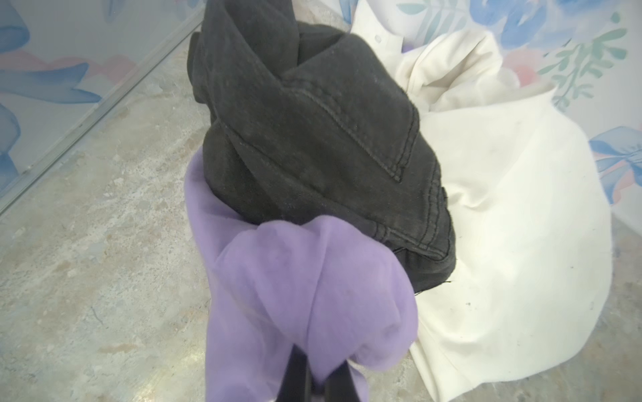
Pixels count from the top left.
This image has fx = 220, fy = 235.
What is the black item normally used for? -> It looks like a garment, which is normally worn as clothing.
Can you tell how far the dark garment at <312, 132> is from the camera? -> Around 125mm.
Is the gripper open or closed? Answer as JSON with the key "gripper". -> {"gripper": "closed"}
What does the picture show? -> A gripper is at a purple cloth that lies with a black garment and a white cloth on a mottled, stone-like surface beside a floral-patterned backdrop.
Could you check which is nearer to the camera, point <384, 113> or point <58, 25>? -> Point <384, 113>.
